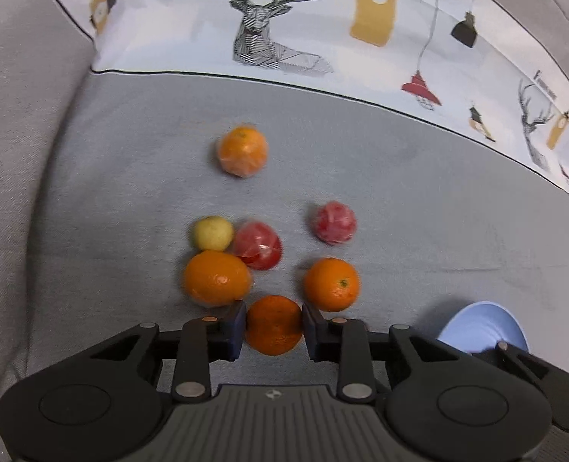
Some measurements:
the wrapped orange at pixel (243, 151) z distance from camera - 0.196 m.
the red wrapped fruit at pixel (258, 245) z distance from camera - 0.181 m.
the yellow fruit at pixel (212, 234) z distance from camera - 0.178 m.
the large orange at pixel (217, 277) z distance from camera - 0.162 m.
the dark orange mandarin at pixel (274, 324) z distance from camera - 0.136 m.
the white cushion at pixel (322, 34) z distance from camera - 0.312 m.
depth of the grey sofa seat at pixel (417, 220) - 0.257 m.
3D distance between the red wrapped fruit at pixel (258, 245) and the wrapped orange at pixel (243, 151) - 0.069 m.
